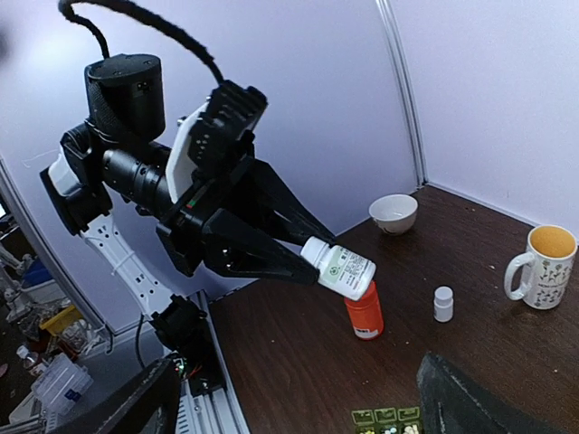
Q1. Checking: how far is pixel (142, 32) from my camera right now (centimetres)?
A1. 50.2 centimetres

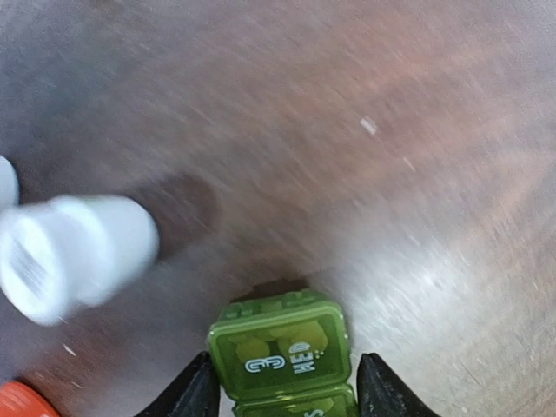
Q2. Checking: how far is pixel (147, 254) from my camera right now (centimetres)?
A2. 9.4 centimetres

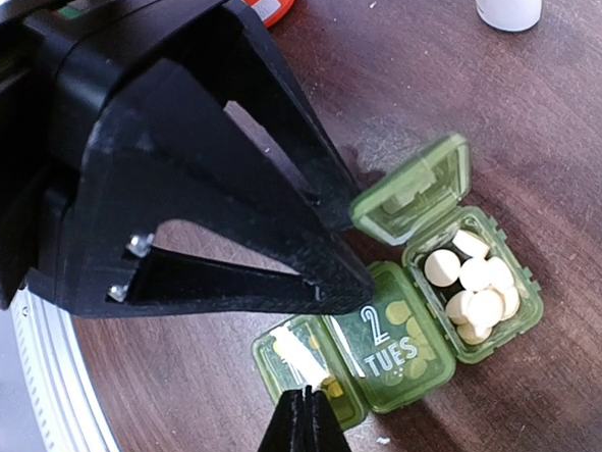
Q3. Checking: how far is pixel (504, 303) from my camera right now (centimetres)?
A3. 8.6 centimetres

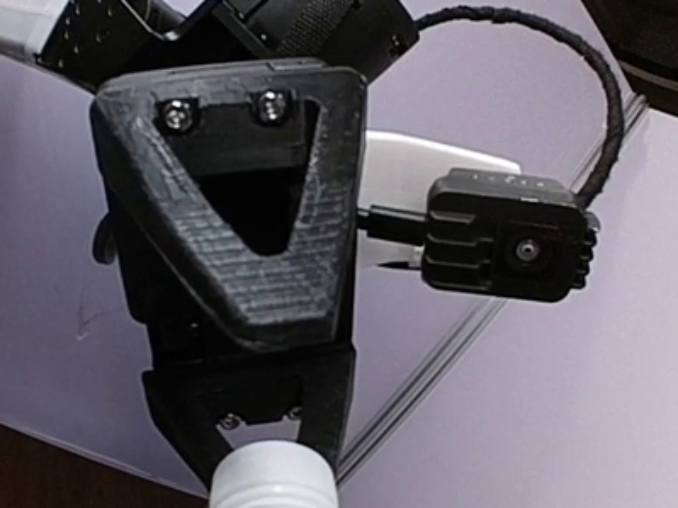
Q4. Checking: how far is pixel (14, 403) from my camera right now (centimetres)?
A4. 66.7 centimetres

